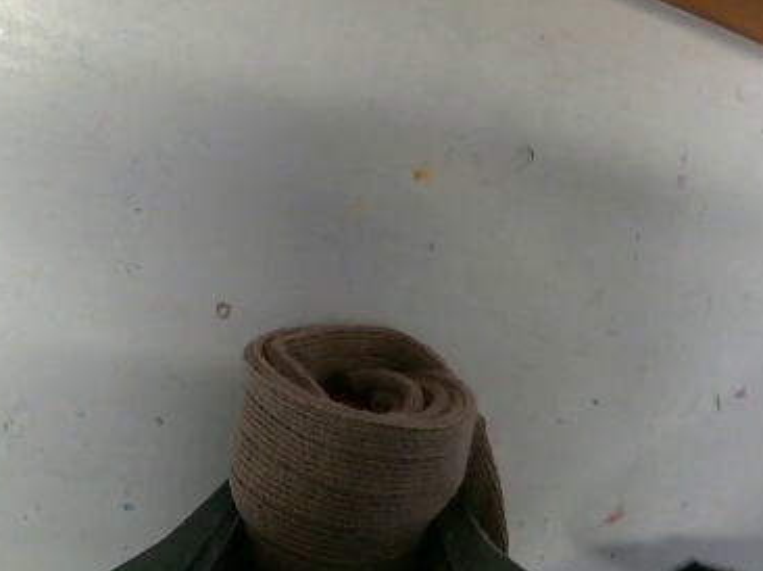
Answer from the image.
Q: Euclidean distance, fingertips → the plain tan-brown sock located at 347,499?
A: ~35 millimeters.
